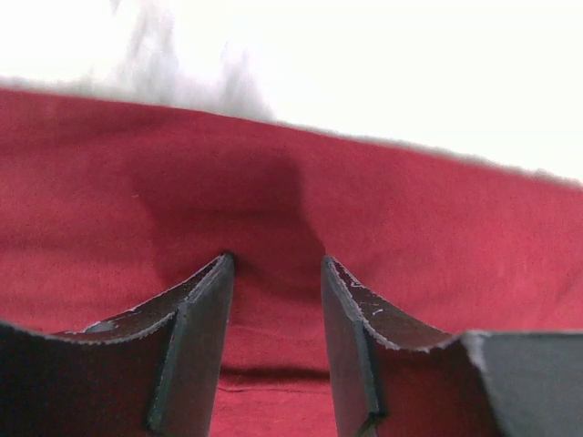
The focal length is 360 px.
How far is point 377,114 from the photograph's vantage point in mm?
143

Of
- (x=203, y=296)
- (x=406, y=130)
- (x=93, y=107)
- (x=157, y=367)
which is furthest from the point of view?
(x=406, y=130)

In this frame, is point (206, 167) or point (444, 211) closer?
point (206, 167)

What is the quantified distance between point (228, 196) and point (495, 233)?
12.3 cm

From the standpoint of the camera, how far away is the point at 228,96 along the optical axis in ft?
0.439

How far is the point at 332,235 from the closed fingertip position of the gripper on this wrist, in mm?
27

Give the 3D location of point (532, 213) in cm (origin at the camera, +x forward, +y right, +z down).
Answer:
(16.5, 11.3, -0.3)

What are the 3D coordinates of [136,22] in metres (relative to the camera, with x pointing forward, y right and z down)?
(0.122, -0.053, -0.069)

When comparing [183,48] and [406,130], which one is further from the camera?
[406,130]

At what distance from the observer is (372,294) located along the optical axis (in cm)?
10.0

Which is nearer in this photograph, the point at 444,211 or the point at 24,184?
the point at 24,184

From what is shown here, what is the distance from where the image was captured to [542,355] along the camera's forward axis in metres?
0.032

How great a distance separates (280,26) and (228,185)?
0.062m

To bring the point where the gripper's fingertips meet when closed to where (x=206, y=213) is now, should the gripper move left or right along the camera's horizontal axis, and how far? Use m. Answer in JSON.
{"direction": "left", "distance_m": 0.029}

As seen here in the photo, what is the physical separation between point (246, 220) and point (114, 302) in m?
0.067

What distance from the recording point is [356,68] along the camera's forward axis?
0.450ft

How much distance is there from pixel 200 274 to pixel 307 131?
0.068m

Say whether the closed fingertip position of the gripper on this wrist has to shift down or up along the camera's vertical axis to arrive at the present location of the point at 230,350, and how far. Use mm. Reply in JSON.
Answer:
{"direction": "down", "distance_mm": 44}

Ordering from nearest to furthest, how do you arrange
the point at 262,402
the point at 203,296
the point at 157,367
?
the point at 157,367 < the point at 203,296 < the point at 262,402

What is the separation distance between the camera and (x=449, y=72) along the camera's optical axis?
5.60 inches

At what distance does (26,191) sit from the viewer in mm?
132

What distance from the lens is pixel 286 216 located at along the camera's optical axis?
0.491 feet

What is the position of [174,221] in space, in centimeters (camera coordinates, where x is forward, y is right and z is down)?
(14.5, -4.7, 0.0)

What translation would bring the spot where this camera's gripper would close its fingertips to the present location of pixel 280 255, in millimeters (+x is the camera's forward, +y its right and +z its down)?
(6, 2, -3)

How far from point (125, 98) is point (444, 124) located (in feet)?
0.415

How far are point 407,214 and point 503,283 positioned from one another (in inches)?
2.62

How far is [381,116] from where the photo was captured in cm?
14.4
